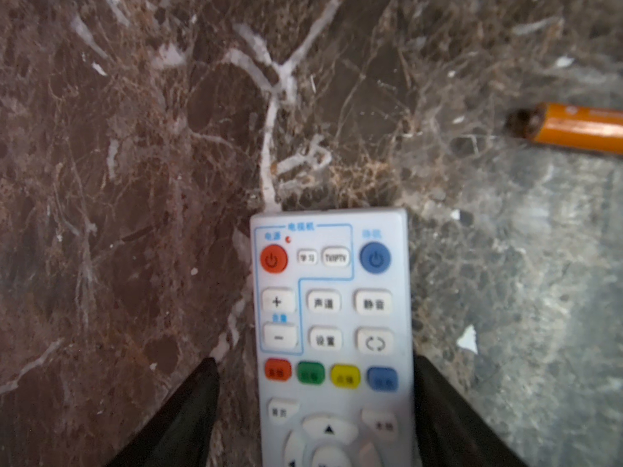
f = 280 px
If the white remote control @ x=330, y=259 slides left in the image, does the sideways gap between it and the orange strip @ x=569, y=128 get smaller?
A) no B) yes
A) no

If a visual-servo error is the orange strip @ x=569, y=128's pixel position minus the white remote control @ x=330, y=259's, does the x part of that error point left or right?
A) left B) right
B) right

